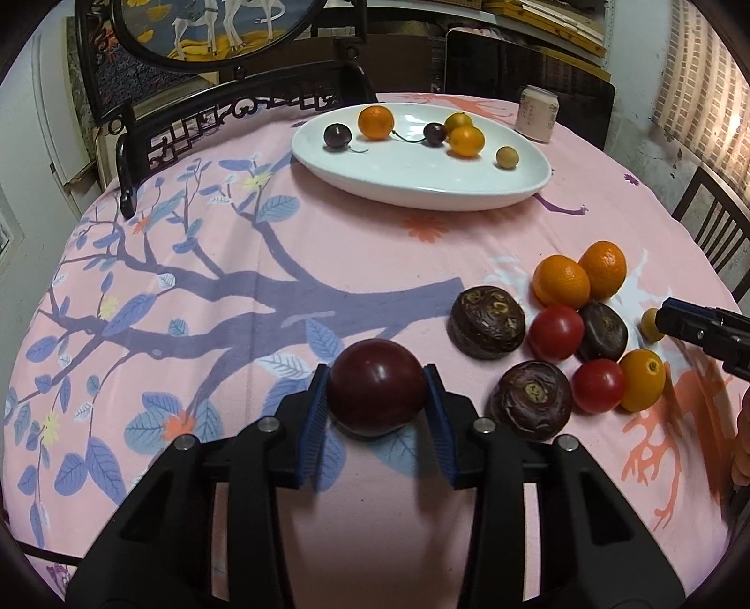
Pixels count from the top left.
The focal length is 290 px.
1. To get to the dark fruit located at (376, 381), which way along the depth axis does the white plate located at (397, 172) move, closer to the camera or farther from it?
closer
2. Is the dark fruit located at (376, 381) less wide than 0.02 m?
No
3. Image question: is the white plate located at (397, 172) up or down from the dark fruit located at (376, 381)?
up
